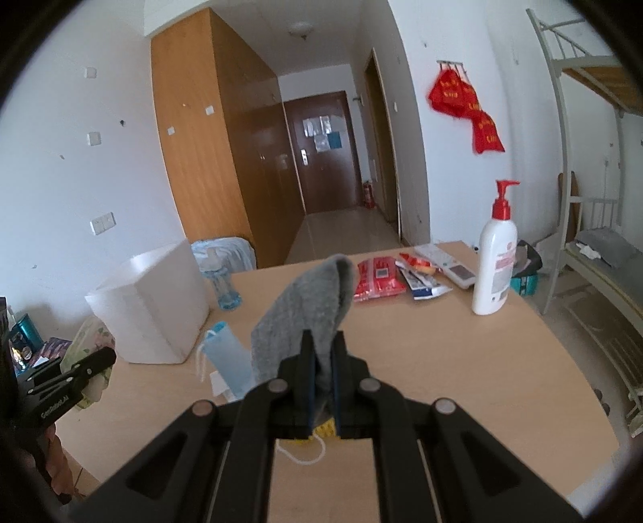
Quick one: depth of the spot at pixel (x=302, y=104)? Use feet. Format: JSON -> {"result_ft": 10.7}
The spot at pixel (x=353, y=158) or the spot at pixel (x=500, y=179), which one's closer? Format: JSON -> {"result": "spot at pixel (x=500, y=179)"}
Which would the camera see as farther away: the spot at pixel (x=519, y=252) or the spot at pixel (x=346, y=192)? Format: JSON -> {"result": "spot at pixel (x=346, y=192)"}
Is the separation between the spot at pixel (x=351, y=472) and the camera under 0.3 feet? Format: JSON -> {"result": false}
